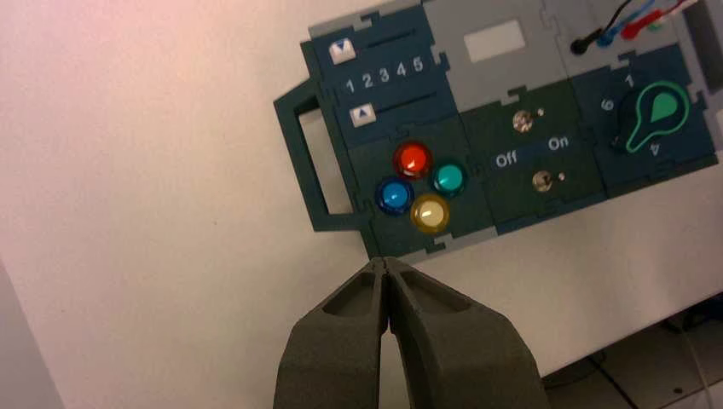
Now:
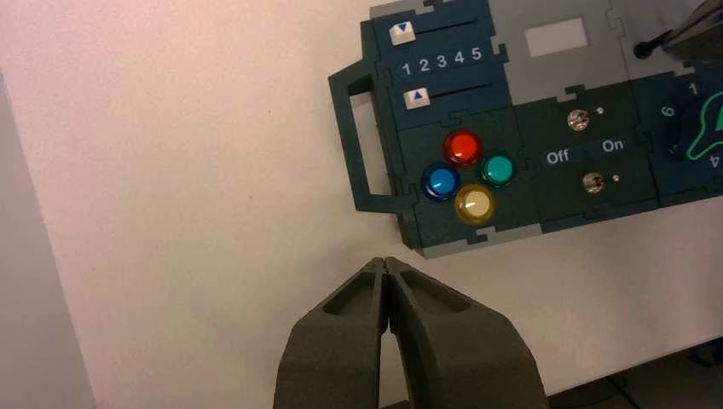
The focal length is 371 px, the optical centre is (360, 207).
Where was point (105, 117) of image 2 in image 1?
[57, 156]
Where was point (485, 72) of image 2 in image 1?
[428, 83]
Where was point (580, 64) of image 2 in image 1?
[520, 66]
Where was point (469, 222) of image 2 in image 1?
[426, 232]
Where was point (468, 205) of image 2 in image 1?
[423, 216]
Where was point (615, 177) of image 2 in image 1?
[561, 176]
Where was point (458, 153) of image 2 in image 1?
[409, 165]
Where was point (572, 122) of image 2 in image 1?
[517, 124]
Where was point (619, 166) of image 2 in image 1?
[566, 163]
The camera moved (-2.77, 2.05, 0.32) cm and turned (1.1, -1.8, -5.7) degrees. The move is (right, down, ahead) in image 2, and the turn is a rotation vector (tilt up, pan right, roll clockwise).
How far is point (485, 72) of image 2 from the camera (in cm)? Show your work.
Same point in image 1: (428, 83)
Lens distortion: small
Corrected for the turn = (428, 83) rotated by (-1.1, 1.8, 5.7) degrees = (451, 98)
Parallax in x = 451 − 485 = -34 px
Pixels from centre = 451 − 360 = 91 px
Depth = (focal length × move right − pixels from centre × move ahead) ÷ parallax = (371 × (-2.77) − 91 × 0.32) ÷ (-34) = (-1027.67 − 29.12) ÷ (-34) = -1056.79 ÷ (-34) = 31.1 cm
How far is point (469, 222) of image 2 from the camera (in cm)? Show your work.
Same point in image 1: (426, 232)
Lens distortion: small
Corrected for the turn = (426, 232) rotated by (-1.1, 1.8, 5.7) degrees = (435, 246)
Parallax in x = 435 − 469 = -34 px
Pixels from centre = 435 − 360 = 75 px
Depth = (focal length × move right − pixels from centre × move ahead) ÷ parallax = (371 × (-2.77) − 75 × 0.32) ÷ (-34) = (-1027.67 − 24) ÷ (-34) = -1051.67 ÷ (-34) = 30.9 cm
